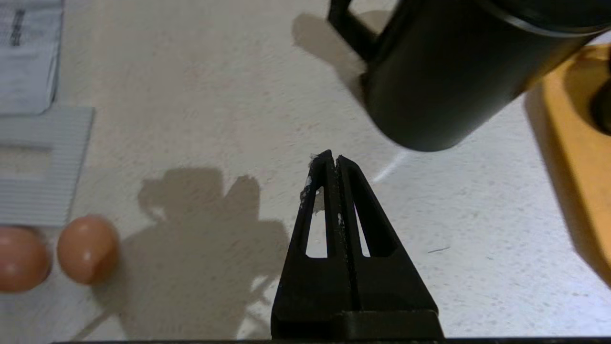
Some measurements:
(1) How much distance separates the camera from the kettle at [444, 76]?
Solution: The depth is 22.5 centimetres.
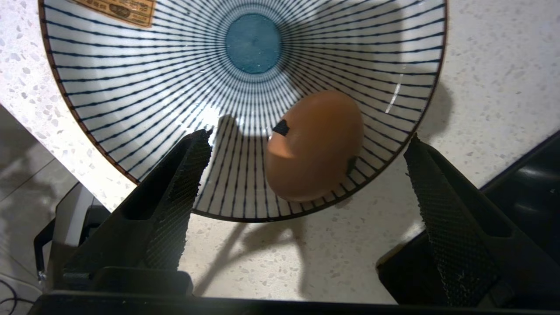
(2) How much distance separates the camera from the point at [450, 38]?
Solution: The depth is 16.5 centimetres.
